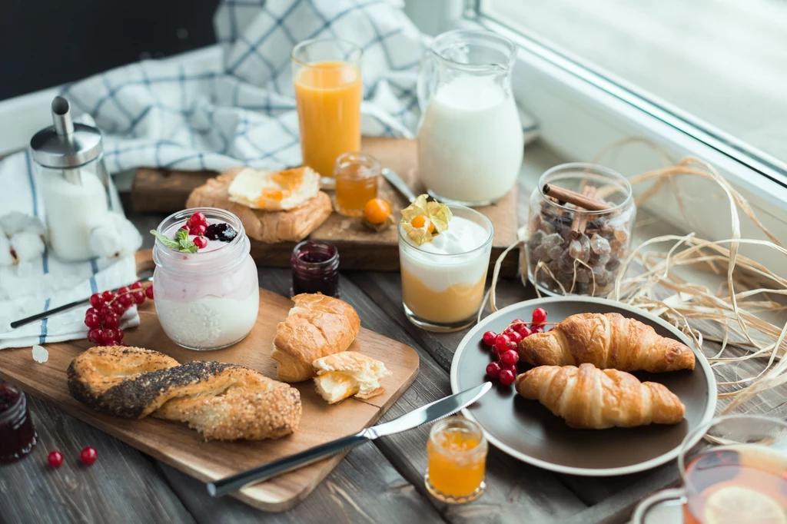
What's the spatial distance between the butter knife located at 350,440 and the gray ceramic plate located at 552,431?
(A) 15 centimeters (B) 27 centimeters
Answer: A
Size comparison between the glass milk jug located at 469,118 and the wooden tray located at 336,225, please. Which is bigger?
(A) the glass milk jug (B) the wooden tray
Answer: B
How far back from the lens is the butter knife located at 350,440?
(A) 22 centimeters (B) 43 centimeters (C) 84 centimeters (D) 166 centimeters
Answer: C
